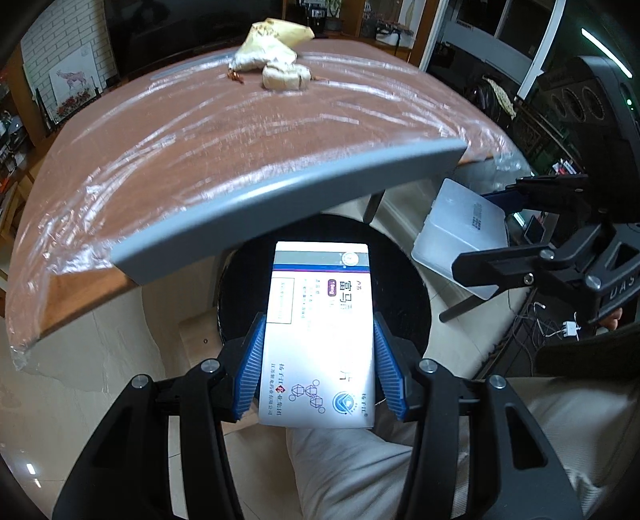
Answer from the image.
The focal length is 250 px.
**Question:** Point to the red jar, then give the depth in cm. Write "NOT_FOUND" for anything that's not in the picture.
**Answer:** NOT_FOUND

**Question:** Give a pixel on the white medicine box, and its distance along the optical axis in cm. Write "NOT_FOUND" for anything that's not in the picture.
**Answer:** 320,332, 10.1 centimetres

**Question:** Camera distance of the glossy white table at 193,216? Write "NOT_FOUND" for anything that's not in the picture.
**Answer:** NOT_FOUND

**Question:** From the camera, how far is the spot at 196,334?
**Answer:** 45.2 centimetres

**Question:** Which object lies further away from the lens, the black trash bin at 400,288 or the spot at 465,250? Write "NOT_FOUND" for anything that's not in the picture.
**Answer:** The black trash bin at 400,288

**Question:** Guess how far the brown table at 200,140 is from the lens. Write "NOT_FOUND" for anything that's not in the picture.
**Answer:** 17.0 centimetres

